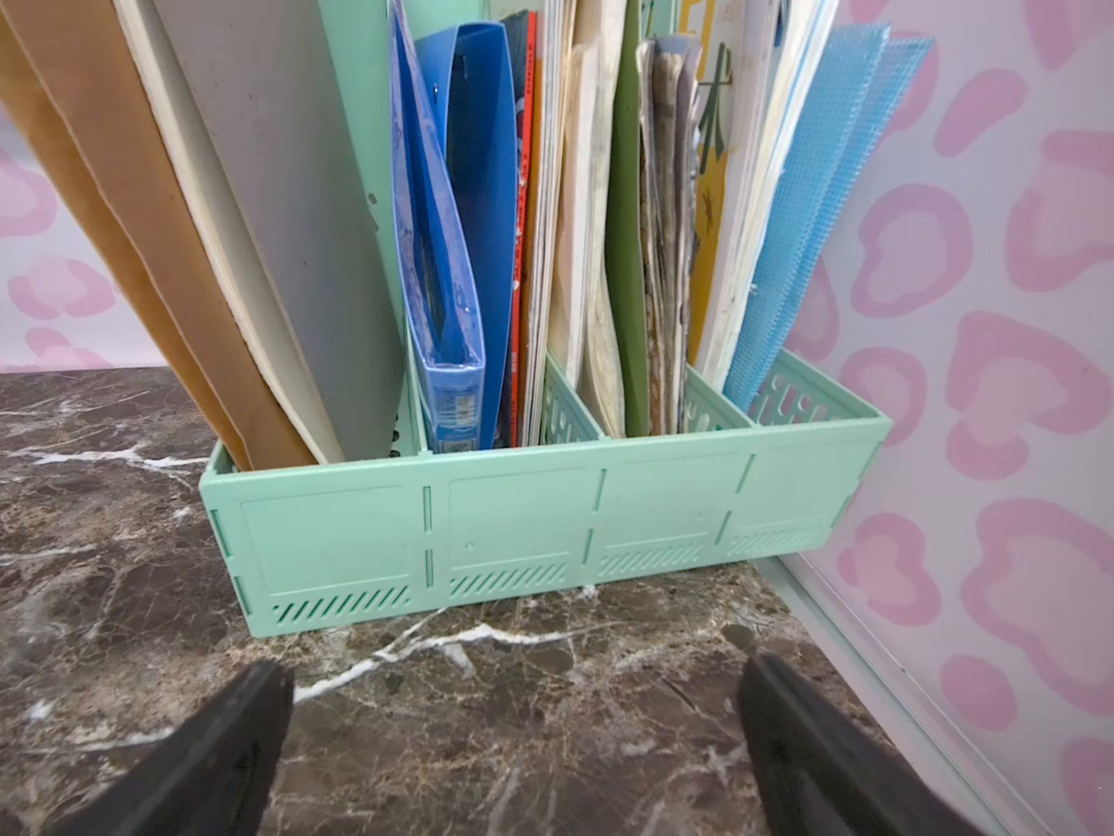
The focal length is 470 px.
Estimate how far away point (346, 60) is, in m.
0.31
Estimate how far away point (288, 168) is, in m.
0.22
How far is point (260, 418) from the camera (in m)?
0.21
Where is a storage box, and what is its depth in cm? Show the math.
Location: (357, 541)
Edges: (212, 524), (883, 416)
Apparent size = √((883 - 212)² + (524 - 416)²) = 680 px
Actual size ≈ 31.8 cm
Depth = focal length · actual size / apparent size = 470 · 31.8 / 680 = 22.0 cm
